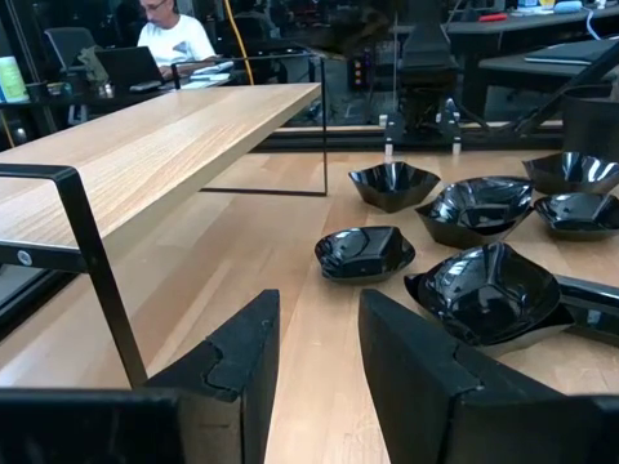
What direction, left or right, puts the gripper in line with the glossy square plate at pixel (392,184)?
Going by the photo, right.
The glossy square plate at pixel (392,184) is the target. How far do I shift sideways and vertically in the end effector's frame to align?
Move the gripper 12.0 centimeters to the right and 5.9 centimeters down.
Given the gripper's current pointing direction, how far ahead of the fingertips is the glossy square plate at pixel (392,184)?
It's 40.0 centimeters.
